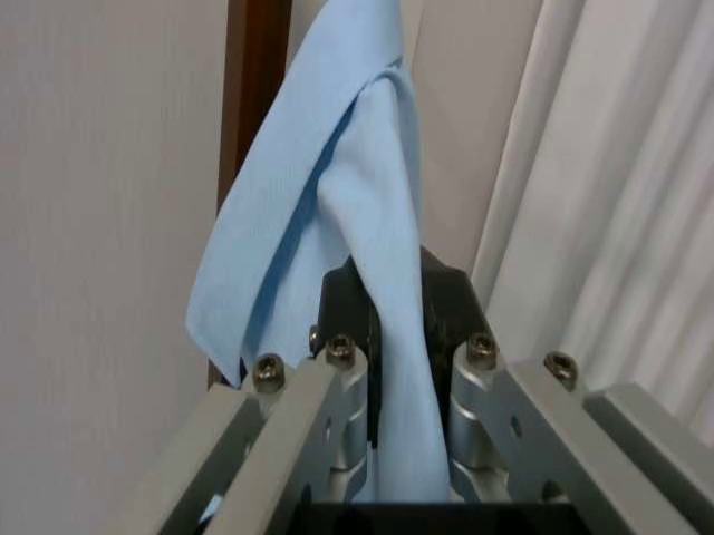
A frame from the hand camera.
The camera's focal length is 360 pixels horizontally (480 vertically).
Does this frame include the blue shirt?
Yes.

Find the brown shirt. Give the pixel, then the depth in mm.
I don't see a brown shirt.

